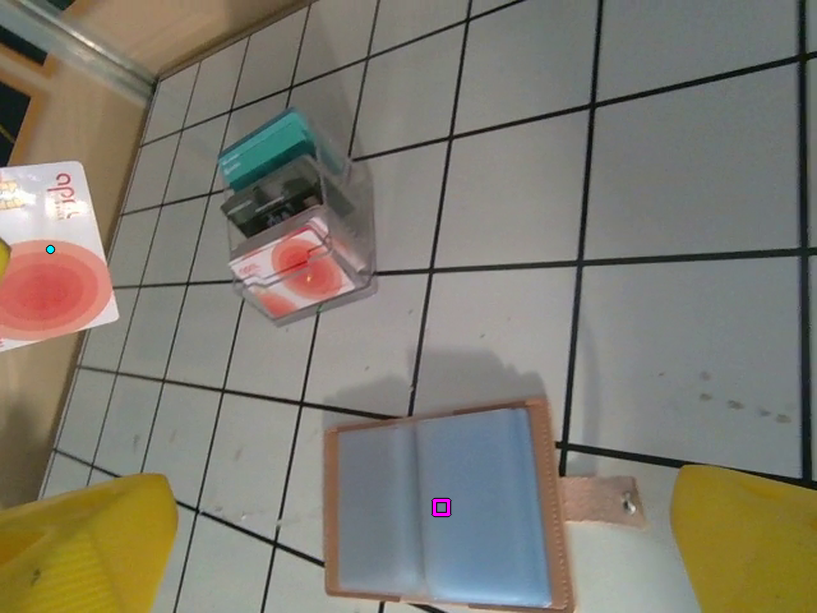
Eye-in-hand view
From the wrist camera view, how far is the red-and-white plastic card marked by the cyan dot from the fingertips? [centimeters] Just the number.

19.4

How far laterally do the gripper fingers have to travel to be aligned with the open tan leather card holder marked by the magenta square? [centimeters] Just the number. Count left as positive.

-1.6

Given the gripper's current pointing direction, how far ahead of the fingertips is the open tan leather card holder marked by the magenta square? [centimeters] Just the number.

13.6

